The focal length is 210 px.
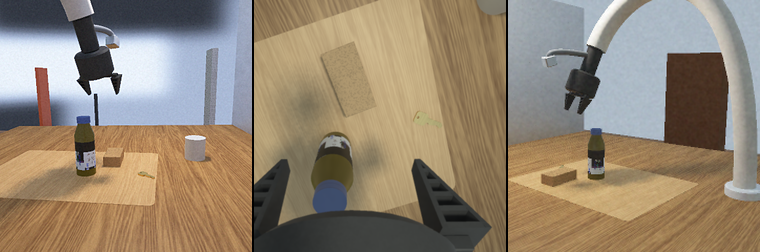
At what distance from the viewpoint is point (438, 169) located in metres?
0.34

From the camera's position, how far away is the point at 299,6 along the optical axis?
24.3 centimetres

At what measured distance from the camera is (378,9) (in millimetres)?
259

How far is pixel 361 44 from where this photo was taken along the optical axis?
267 millimetres

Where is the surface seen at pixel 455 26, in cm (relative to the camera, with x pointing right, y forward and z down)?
(9.6, 28.2, -12.8)

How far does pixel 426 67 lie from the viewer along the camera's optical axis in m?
0.29

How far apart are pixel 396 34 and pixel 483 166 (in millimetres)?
244

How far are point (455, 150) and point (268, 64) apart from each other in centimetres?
29.6

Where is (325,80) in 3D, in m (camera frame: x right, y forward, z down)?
(-0.073, 0.272, -0.061)

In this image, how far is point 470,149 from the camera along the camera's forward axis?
0.34m

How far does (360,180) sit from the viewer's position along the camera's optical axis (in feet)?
1.06

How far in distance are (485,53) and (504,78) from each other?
0.05m

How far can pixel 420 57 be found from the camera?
0.28m

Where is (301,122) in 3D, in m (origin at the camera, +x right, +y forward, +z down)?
(-0.112, 0.282, -0.005)

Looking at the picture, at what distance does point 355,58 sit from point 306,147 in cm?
14.5

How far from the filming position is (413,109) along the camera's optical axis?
0.30 m
